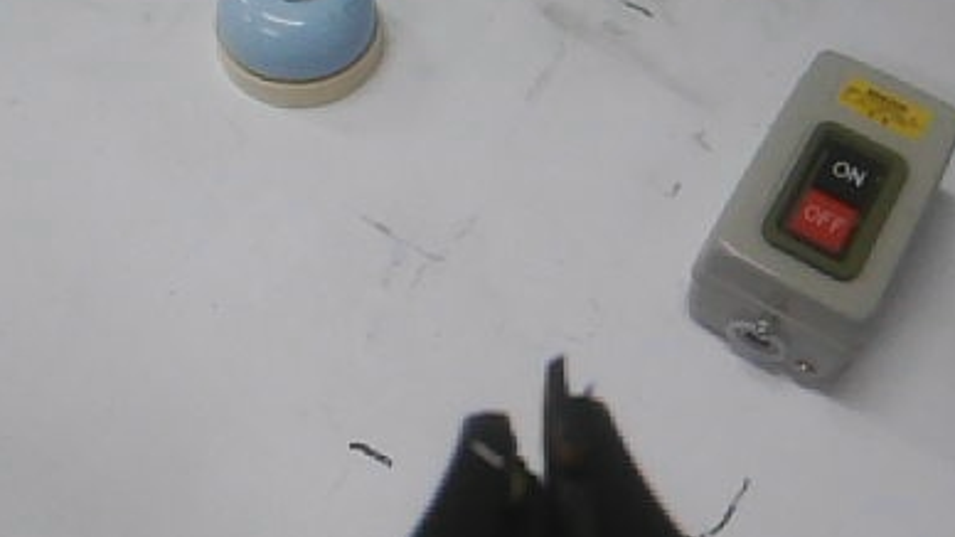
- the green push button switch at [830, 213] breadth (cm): 3.1
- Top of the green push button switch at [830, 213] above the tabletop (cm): 5.4
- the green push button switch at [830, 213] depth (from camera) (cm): 38.2
